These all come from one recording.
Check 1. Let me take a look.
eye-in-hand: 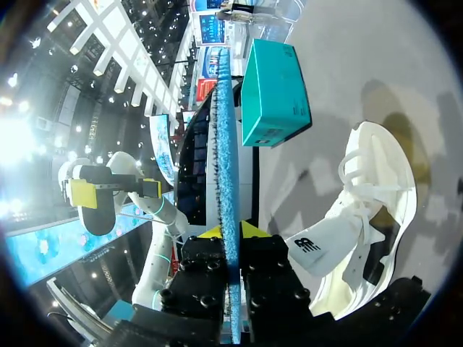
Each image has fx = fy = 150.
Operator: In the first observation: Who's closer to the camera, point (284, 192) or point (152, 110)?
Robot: point (284, 192)
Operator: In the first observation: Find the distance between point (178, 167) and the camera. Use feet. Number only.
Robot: 8.7
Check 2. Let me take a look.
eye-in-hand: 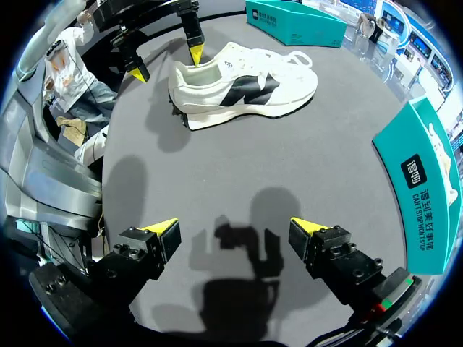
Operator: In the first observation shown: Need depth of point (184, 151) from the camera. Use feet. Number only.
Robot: 8.8
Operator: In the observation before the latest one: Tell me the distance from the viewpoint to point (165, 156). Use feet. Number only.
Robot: 19.2
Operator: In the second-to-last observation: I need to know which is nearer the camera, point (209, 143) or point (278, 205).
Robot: point (278, 205)
